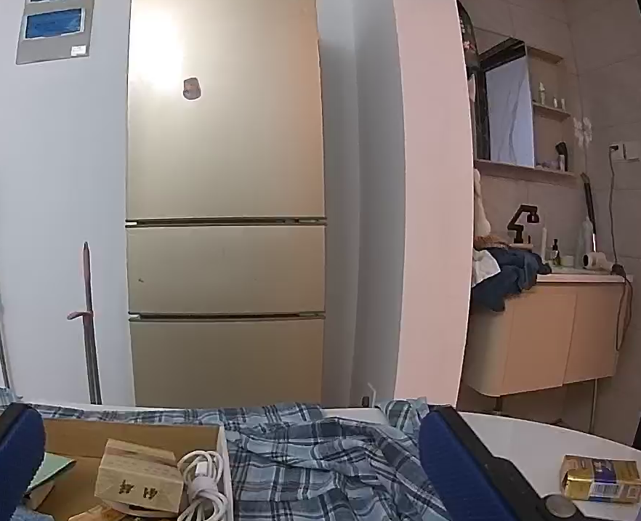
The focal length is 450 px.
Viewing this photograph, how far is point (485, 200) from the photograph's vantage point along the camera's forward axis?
1.81 metres

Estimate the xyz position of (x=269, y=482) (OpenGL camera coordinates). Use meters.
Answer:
(-0.039, -0.200, -0.366)

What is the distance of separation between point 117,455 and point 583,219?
2.24 metres

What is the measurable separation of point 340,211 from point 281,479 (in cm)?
141.1

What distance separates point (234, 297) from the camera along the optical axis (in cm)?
114.2

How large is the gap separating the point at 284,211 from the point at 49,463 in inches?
36.49

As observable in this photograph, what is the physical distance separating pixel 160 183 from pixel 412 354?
89.0 cm

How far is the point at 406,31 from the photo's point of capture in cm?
126.5

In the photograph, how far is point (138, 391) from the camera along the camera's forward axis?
1113 millimetres

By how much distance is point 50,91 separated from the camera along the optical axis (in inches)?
56.49

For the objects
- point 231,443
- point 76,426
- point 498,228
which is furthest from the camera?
point 498,228

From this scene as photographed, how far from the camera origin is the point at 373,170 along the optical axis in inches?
61.56

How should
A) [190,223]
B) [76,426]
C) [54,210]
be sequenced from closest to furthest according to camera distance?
[76,426] < [190,223] < [54,210]

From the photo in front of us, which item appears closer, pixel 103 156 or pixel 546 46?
pixel 103 156

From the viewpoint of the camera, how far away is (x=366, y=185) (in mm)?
1649

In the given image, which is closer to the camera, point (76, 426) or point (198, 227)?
point (76, 426)

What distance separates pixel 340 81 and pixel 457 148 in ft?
2.02

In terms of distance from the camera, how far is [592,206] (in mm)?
1880

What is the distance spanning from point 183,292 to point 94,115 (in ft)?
2.93

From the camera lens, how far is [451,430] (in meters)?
0.10

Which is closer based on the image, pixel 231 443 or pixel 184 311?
pixel 231 443

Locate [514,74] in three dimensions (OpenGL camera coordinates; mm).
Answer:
(966, 875, -1875)

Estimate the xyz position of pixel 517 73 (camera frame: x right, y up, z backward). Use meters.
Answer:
(0.977, 0.876, -1.863)
